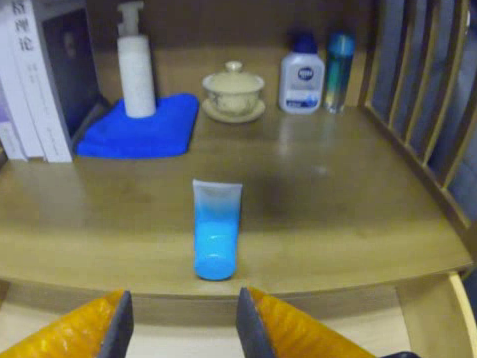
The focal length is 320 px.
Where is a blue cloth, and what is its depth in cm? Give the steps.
Location: (123, 136)
Edges: (84, 136), (193, 123)
Apparent size = √((193 − 84)² + (136 − 123)²) = 110 px
Physical size ≈ 14.1 cm
Depth = focal length × physical size ÷ apparent size = 320 × 14.1 ÷ 110 = 41.0 cm
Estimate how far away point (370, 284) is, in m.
0.205
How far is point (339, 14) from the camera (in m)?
0.377
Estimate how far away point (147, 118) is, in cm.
44.1
